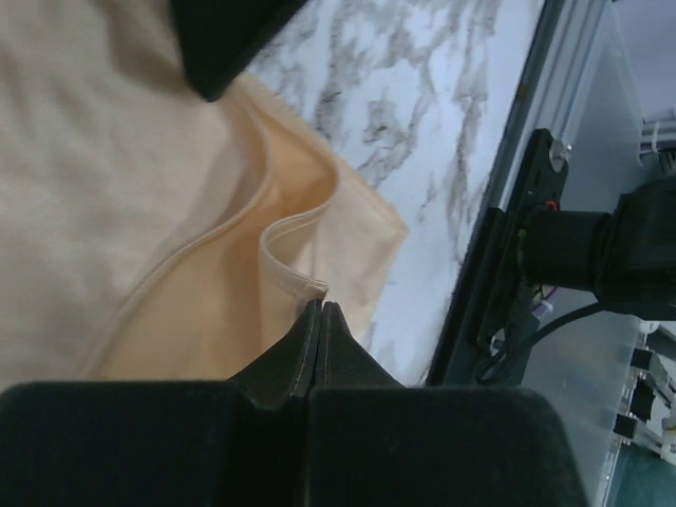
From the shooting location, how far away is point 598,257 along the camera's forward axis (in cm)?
29.2

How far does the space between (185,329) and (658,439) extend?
35.13 inches

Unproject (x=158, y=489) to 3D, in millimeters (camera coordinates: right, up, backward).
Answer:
(-13, -16, -29)

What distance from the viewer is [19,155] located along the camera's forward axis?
129mm

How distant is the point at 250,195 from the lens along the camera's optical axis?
0.183 m

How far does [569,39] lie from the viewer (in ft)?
1.256

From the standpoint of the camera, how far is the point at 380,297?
24.9cm

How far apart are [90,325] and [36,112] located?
7.3 cm

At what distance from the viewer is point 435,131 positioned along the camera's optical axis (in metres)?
0.267

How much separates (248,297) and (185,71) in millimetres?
95

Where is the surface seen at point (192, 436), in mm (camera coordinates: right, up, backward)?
(-11, -14, -31)

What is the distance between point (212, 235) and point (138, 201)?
0.101 ft

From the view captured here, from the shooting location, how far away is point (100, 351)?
0.493 feet

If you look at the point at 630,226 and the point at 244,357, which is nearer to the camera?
the point at 244,357

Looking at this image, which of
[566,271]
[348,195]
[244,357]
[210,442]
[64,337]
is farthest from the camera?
[566,271]

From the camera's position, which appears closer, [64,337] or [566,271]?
[64,337]

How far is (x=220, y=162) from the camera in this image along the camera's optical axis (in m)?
0.172

